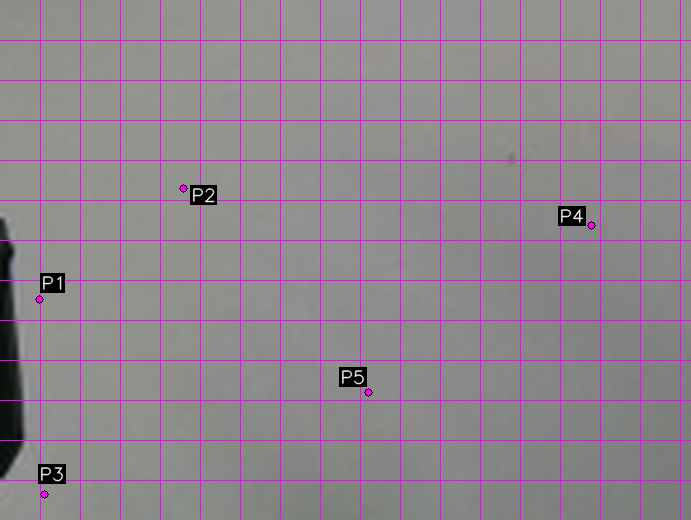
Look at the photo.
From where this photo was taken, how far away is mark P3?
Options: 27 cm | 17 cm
17 cm
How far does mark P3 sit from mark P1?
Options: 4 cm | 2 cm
4 cm
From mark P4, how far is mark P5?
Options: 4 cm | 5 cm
5 cm
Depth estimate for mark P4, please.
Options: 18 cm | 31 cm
18 cm
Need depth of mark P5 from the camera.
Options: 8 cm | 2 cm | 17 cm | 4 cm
17 cm
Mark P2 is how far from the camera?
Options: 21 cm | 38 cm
21 cm
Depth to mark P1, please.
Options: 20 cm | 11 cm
20 cm
